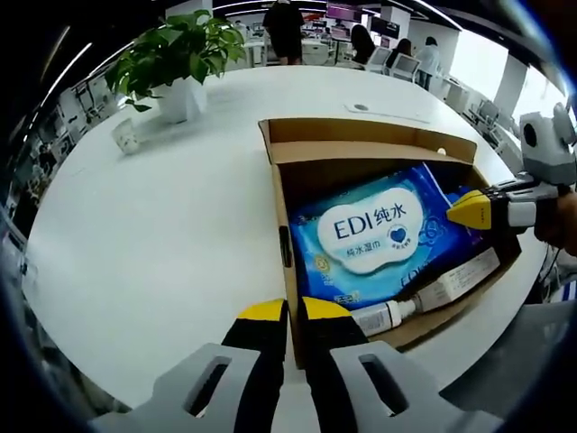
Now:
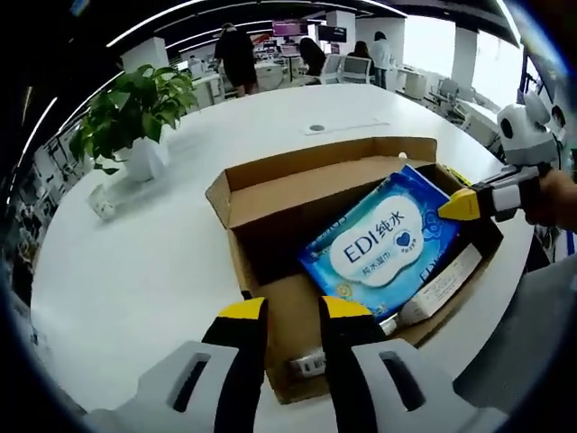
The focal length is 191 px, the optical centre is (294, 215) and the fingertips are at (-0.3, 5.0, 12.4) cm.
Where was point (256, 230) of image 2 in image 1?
[290, 173]
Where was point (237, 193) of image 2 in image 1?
[276, 144]
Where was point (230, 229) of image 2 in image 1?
[275, 164]
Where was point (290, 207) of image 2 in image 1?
[332, 159]
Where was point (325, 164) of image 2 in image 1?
[364, 139]
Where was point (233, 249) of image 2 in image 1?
[277, 182]
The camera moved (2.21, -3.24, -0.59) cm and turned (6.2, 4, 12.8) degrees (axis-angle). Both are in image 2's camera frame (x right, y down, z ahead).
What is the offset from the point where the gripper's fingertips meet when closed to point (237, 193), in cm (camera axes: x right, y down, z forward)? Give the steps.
In image 1: (276, 144)
Lens distortion: too large to triangulate
Depth ≈ 28.1 cm
Right of the camera ≈ -8.7 cm
Down from the camera ≈ -3.3 cm
From the fingertips = (right, down, depth) − fingertips = (-8.7, -3.3, 28.1) − (-0.3, 5.0, 12.4) = (-8.4, -8.3, 15.7) cm
If I closed now, would that point be between the fingertips? no
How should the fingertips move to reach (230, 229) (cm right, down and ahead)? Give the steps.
In image 1: (275, 164)
Lens distortion: small
Without the rotation = (275, 164) rotated by (-6.2, -4, -12.8) degrees = (254, 192)
Parallax in y = 192 − 229 = -37 px
Pixels from centre = 192 − 215 = -23 px
Depth = (focal length × move down − pixels from centre × move ahead) / parallax = (191 × (-3.24) − (-23) × (-0.59)) / (-37) = (-618.84 − 13.57) / (-37) = -632.41 / (-37) = 17.1 cm
Right of the camera ≈ -6.0 cm
Down from the camera ≈ 1.3 cm
From the fingertips = (right, down, depth) − fingertips = (-6.0, 1.3, 17.1) − (-0.3, 5.0, 12.4) = (-5.7, -3.7, 4.7) cm
If I closed now, would that point be between the fingertips? no
